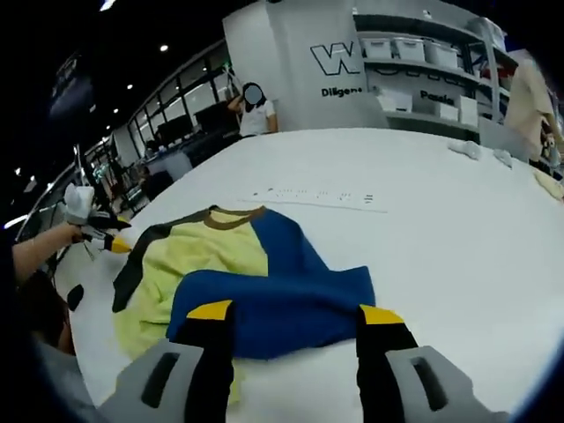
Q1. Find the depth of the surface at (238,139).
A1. about 190.4 centimetres

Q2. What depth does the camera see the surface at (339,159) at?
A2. about 45.9 centimetres

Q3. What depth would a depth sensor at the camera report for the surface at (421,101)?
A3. about 149.7 centimetres

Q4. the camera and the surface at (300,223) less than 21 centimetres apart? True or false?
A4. false

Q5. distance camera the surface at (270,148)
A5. about 67.3 centimetres

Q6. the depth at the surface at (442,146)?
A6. about 46.3 centimetres

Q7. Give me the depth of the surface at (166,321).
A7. about 13.3 centimetres

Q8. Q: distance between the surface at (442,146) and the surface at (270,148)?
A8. about 65.7 centimetres

